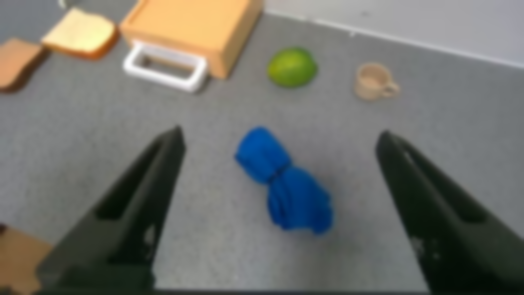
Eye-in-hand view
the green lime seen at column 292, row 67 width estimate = 7.8cm
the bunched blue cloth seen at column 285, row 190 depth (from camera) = 36.2cm
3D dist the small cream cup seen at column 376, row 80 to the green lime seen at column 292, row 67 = 15.1cm
